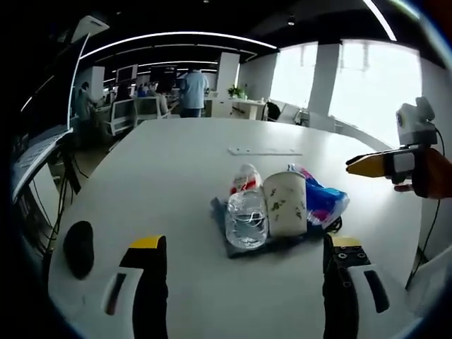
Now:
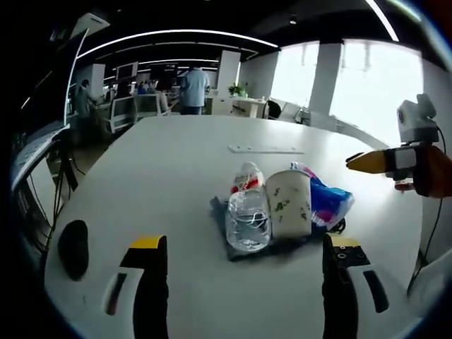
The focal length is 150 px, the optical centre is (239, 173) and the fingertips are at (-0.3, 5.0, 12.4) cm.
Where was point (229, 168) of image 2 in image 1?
[228, 170]
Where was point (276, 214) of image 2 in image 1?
[272, 213]
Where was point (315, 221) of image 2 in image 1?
[311, 220]
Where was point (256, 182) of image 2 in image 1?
[254, 183]
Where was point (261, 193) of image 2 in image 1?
[259, 193]
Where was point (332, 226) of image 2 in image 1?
[327, 225]
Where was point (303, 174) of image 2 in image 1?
[298, 175]
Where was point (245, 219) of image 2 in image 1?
[243, 218]
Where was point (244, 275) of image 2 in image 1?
[242, 273]
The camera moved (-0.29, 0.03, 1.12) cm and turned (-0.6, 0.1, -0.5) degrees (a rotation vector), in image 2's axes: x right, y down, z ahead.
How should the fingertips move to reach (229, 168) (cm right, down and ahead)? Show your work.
In image 1: (228, 170)
Lens distortion: small
Without the rotation = (228, 170) rotated by (0.6, -0.1, 0.5) degrees = (228, 168)
Parallax in x = 228 - 229 = -1 px, too small to triangulate
Estimated depth ≈ 36.3 cm
Right of the camera ≈ -2.6 cm
Down from the camera ≈ -1.3 cm
Offset = (right, down, depth) - fingertips = (-2.6, -1.3, 36.3) - (-0.3, 5.0, 12.4) = (-2.3, -6.3, 23.9) cm
Would the fingertips close on that exact spot? no
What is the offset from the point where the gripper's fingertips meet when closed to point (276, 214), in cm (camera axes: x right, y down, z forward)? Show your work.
In image 1: (272, 213)
Lens distortion: small
Without the rotation = (272, 213) rotated by (0.6, -0.1, 0.5) degrees = (271, 212)
Parallax in x = 271 - 276 = -5 px, too small to triangulate
Estimated depth ≈ 17.8 cm
Right of the camera ≈ 4.6 cm
Down from the camera ≈ 5.1 cm
Offset = (right, down, depth) - fingertips = (4.6, 5.1, 17.8) - (-0.3, 5.0, 12.4) = (4.9, 0.1, 5.4) cm
Would the fingertips close on that exact spot? no
